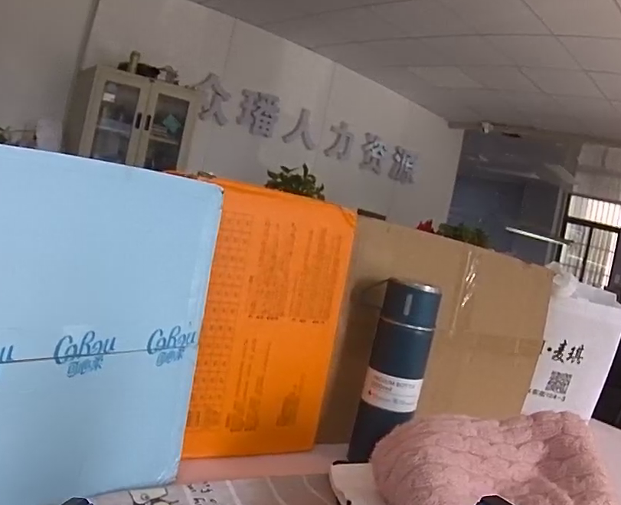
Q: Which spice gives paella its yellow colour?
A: Saffron
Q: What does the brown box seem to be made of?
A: It seems to be made of cardboard.
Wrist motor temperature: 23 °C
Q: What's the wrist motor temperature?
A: The wrist motor temperature is 23 °C.
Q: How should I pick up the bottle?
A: Grip it firmly around the middle and keep it upright.
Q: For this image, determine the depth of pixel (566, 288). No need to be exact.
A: It's 928 mm away.
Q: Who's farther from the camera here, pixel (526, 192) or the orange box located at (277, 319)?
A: Pixel (526, 192).
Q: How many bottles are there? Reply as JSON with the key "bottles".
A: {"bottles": 1}
